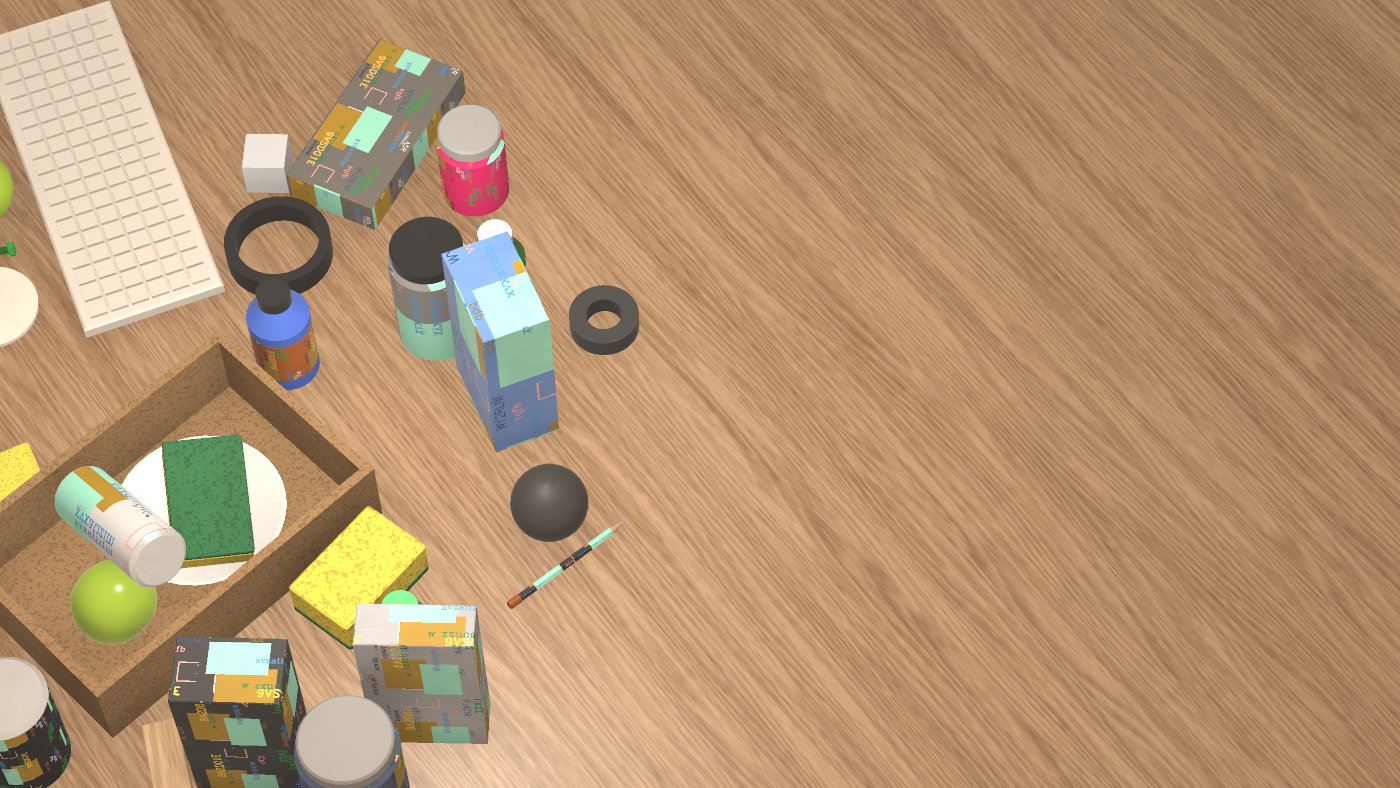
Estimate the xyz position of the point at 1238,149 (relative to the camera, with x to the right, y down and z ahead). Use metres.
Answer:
(0.501, -0.227, 2.831)

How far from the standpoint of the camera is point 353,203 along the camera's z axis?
108.86 inches

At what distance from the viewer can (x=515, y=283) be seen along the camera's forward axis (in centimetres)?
254.2

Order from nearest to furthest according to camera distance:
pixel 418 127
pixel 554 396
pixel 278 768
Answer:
pixel 278 768 → pixel 554 396 → pixel 418 127

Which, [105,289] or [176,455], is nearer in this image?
[176,455]

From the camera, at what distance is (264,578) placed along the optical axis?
254.0 centimetres

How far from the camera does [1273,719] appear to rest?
2.518 metres

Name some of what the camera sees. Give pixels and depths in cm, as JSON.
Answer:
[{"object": "sponge", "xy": [209, 499], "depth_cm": 254.6}, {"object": "box", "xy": [376, 134], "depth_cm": 280.2}]

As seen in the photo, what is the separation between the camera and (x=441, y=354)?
269.6 cm

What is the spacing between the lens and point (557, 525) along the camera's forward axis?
2567 mm

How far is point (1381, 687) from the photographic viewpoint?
2533 millimetres

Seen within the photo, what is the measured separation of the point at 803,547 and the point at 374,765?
1.470ft

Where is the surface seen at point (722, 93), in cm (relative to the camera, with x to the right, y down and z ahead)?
(2.1, -28.3, 286.9)

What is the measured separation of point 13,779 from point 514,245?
0.624 metres

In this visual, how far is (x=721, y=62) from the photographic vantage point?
9.478 ft

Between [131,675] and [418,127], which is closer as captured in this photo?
[131,675]

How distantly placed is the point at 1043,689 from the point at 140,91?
1.021 m

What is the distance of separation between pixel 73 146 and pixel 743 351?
2.154 feet
